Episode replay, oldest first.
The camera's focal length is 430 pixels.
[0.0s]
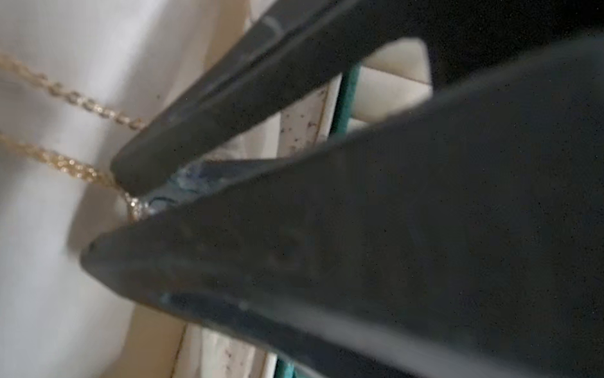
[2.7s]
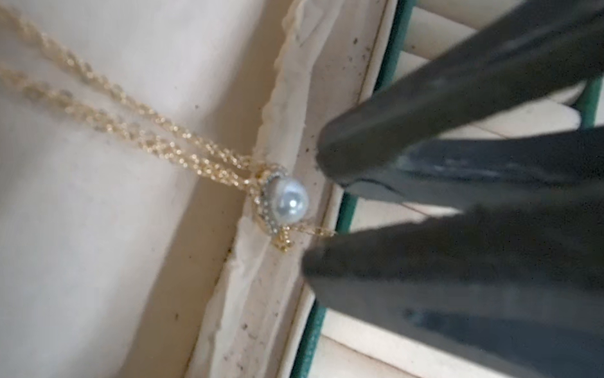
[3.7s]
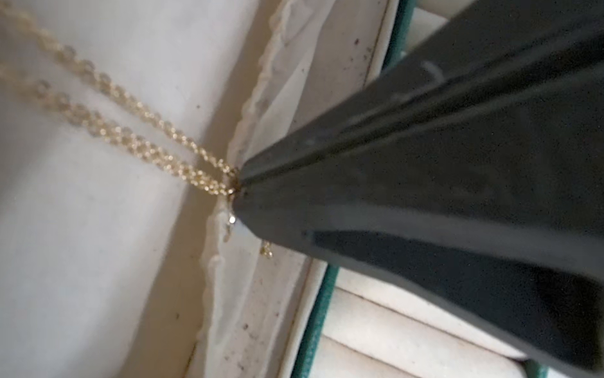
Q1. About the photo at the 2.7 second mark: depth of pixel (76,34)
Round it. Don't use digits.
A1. Six centimetres.

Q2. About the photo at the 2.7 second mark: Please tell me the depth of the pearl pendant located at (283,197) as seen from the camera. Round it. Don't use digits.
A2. Ten centimetres.

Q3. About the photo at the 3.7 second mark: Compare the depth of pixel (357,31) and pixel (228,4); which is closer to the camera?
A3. Pixel (228,4).

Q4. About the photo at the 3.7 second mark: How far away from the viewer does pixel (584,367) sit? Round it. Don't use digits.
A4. Eight centimetres.

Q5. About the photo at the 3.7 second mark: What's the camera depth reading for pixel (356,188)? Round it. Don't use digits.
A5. Seven centimetres.

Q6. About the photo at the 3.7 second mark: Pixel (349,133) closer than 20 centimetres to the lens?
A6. Yes.

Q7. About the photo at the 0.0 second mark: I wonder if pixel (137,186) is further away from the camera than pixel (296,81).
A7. Yes.

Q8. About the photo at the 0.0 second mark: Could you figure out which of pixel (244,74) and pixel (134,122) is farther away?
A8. Pixel (134,122).

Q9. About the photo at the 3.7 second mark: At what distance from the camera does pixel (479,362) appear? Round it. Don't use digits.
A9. Sixteen centimetres.

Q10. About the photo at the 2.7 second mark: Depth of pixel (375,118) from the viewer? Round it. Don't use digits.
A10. Eight centimetres.

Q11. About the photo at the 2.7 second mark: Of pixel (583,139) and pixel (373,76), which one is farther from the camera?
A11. Pixel (373,76).

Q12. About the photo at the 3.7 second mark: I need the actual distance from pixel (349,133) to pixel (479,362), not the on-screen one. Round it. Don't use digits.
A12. Eleven centimetres.

